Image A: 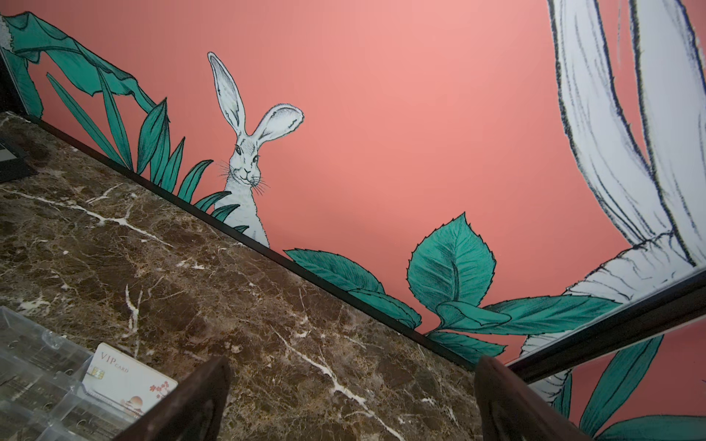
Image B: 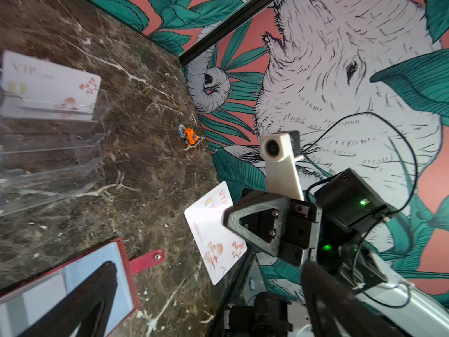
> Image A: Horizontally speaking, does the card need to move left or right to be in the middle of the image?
Right
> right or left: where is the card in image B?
Left
